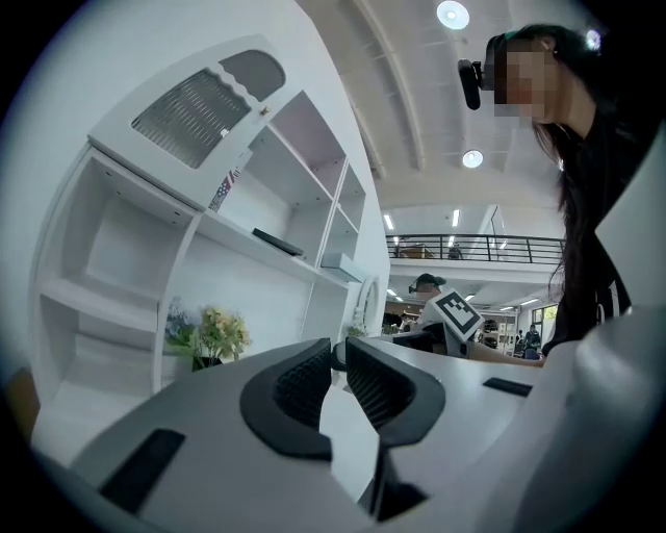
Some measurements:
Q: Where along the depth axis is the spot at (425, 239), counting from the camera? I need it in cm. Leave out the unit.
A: 469.0
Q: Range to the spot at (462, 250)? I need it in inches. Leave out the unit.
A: 162.6
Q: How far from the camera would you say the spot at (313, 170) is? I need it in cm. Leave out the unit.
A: 85.0
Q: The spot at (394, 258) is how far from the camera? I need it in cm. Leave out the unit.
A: 437.7
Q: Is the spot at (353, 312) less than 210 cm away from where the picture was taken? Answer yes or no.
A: Yes
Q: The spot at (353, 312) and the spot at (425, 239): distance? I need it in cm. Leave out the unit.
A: 441.8
